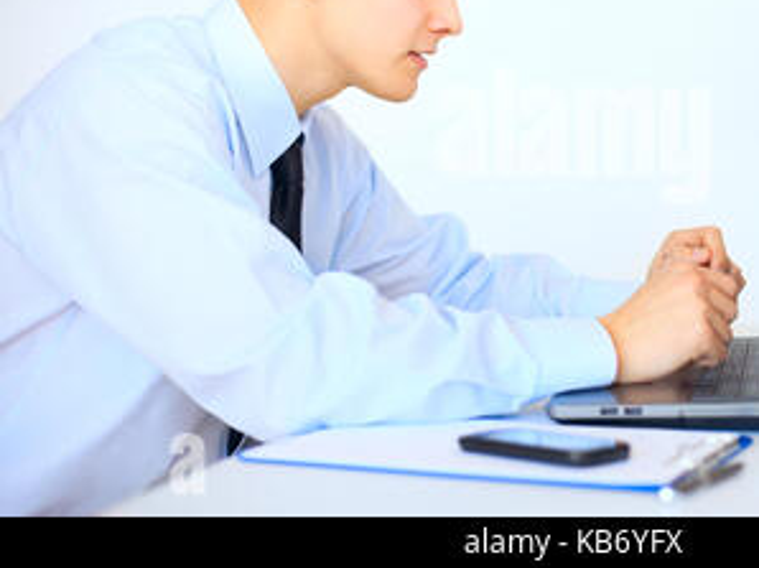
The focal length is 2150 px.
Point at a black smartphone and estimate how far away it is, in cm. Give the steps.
Pixel: (546, 447)
Endpoints: (459, 439), (627, 452)
Apparent size = √((627 - 459)² + (452 - 439)²) = 169 px
Actual size ≈ 10.8 cm
Distance from the camera = focal length · actual size / apparent size = 2150 · 10.8 / 169 = 137.4 cm
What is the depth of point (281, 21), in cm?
188.8
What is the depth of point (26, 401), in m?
1.72
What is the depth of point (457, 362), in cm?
153.5
